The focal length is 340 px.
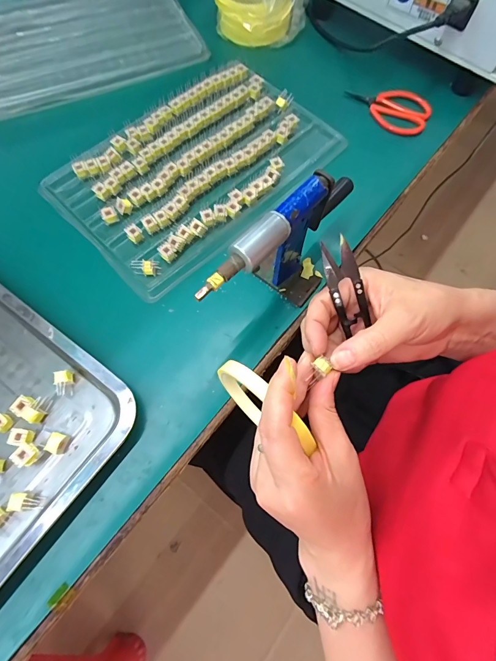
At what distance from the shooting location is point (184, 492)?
37.36 inches

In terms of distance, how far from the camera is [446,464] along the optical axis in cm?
20.8

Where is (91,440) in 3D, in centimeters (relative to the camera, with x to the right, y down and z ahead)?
(-14.1, 10.0, 31.0)

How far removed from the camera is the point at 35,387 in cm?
32.8

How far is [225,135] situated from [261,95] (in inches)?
3.95

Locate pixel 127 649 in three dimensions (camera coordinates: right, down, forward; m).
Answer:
(-0.281, 0.744, 0.804)

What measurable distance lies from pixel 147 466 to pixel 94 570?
0.089m

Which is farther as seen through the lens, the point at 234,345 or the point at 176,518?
the point at 176,518

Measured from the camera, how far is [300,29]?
502 mm

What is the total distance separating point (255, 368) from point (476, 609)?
0.232m

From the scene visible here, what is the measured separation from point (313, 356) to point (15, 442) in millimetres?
267

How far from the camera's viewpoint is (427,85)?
0.488 metres

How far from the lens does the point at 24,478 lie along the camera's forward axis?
0.986 feet

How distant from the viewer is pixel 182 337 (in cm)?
35.8

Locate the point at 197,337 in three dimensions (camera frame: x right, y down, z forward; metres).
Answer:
(-0.052, 0.007, 0.357)

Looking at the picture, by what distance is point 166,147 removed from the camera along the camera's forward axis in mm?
421

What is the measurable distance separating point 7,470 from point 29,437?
0.104 ft

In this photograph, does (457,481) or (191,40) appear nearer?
(457,481)

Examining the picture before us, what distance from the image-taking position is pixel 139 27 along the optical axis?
1.650 ft

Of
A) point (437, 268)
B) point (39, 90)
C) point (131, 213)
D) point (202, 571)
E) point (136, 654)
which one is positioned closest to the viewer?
point (131, 213)

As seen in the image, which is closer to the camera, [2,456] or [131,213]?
[2,456]

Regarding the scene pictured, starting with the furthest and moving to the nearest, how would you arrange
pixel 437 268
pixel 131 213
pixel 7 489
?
pixel 437 268, pixel 131 213, pixel 7 489

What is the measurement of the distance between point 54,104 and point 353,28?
42.5 cm
